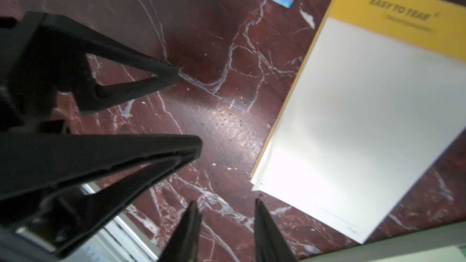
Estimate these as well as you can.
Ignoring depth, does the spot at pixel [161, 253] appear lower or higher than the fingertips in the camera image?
lower
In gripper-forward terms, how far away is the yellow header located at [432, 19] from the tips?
3.9 centimetres
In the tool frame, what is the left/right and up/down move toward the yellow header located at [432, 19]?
right: 10.4 centimetres and up: 8.3 centimetres
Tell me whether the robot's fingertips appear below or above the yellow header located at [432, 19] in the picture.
below
